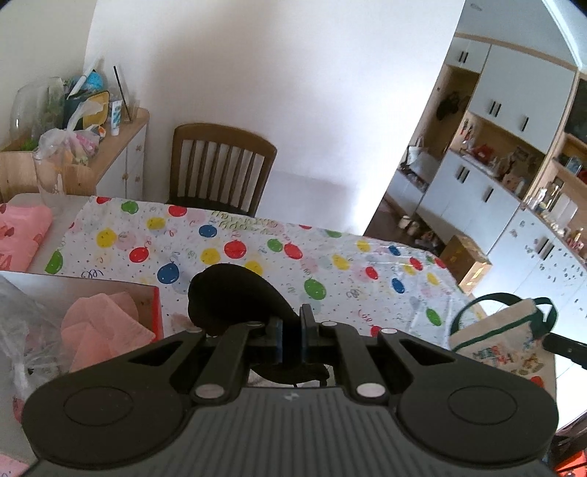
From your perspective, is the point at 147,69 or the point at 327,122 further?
the point at 327,122

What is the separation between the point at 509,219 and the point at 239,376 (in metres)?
2.366

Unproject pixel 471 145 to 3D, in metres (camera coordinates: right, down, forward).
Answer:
(1.844, -1.017, 2.233)

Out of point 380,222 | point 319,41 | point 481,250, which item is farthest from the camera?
point 380,222

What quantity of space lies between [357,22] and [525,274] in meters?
1.999

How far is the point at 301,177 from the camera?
133.3 cm

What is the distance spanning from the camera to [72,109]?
53.4 cm

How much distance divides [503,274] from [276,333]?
2326mm

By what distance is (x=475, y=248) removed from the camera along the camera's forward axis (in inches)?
73.59

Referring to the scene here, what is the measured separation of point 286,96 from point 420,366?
1194 millimetres

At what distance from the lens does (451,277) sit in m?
0.721

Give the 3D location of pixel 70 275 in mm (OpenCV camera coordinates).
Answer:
(-367, 51, 346)

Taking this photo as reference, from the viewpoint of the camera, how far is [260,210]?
1402mm

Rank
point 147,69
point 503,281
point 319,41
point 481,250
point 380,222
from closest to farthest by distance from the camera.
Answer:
point 147,69, point 319,41, point 503,281, point 481,250, point 380,222

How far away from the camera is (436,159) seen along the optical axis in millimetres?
2604

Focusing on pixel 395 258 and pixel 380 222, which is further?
pixel 380 222

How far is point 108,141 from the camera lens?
0.683 m

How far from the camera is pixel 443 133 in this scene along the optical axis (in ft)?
8.401

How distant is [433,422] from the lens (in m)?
0.044

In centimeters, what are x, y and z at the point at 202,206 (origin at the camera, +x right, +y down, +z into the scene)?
(-39.5, -17.3, 118.5)

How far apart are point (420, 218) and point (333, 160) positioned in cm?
178.1

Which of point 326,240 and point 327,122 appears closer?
point 326,240

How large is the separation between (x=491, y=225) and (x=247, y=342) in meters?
2.412
